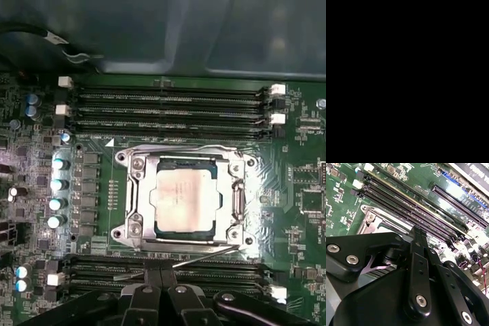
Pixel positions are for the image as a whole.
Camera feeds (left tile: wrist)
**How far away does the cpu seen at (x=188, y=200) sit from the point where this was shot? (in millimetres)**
approximately 188 millimetres

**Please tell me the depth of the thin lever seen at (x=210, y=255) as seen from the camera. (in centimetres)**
approximately 19.2 centimetres

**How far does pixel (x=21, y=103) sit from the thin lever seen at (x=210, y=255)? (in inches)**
approximately 7.0 inches

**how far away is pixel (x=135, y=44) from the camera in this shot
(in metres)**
approximately 0.167 metres

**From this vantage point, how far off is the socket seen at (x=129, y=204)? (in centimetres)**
approximately 19.0 centimetres

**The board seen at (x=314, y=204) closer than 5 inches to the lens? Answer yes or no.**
no

